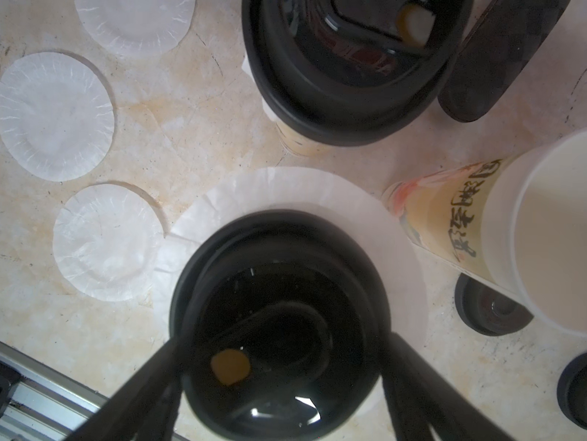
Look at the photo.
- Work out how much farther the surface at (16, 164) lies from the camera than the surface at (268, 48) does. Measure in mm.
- I'd say 155mm.
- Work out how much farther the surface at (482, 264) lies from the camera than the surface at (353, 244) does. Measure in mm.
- I'd say 41mm.
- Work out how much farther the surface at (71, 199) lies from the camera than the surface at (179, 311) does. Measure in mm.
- I'd say 162mm.
